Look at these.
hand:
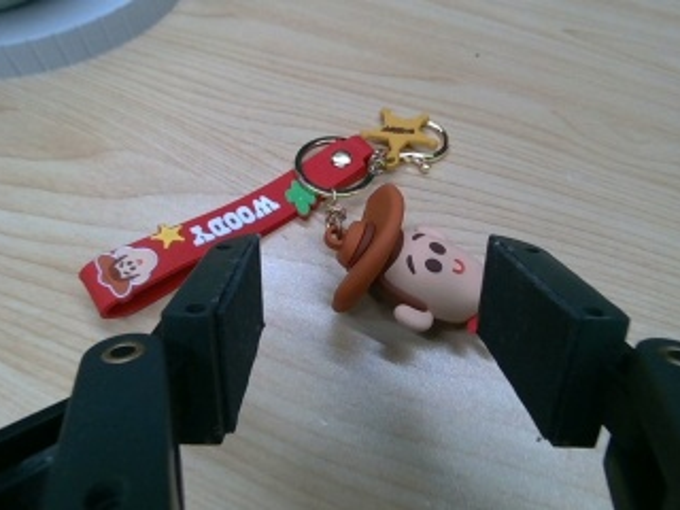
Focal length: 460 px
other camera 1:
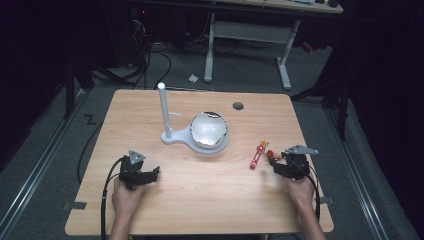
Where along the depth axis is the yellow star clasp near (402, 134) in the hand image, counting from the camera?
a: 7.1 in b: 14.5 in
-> a
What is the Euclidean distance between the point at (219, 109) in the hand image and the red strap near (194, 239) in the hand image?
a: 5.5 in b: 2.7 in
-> b
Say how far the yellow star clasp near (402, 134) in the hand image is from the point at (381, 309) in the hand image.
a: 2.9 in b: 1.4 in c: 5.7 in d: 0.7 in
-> a
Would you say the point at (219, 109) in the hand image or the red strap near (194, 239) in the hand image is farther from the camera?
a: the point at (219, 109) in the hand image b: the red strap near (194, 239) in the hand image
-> a
